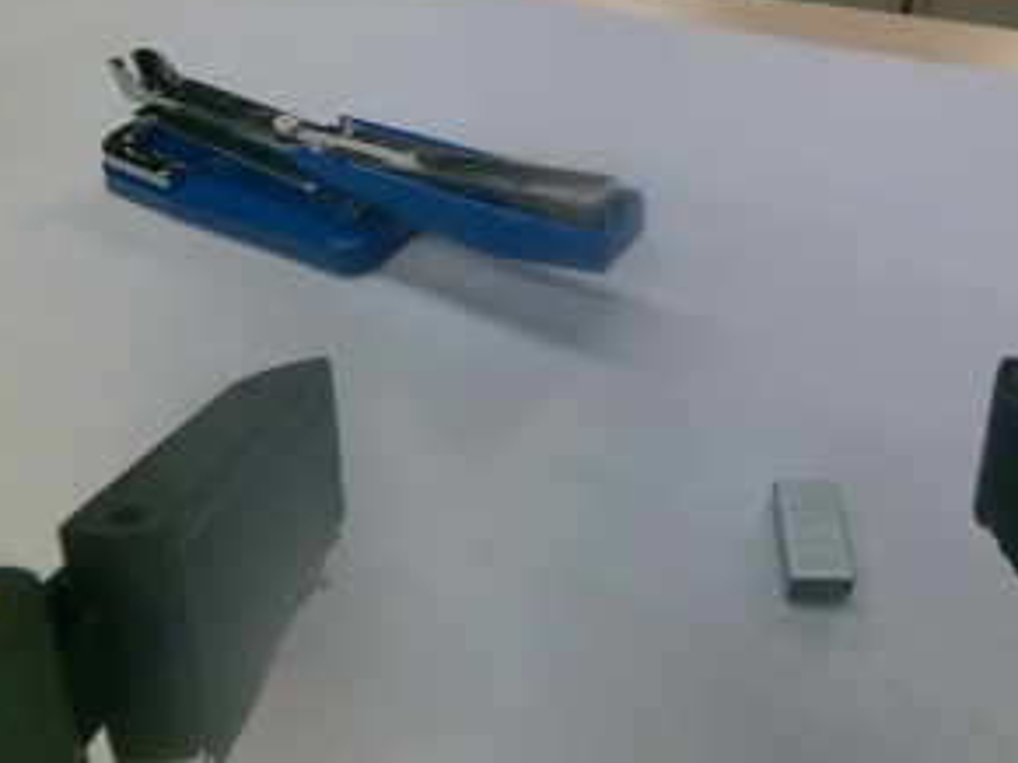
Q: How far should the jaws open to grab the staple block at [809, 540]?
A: 1.3 cm.
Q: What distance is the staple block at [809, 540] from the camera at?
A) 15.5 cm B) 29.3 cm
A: A)
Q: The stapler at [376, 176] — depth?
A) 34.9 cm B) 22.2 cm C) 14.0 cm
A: B)
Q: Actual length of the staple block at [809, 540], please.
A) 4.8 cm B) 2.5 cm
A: B)
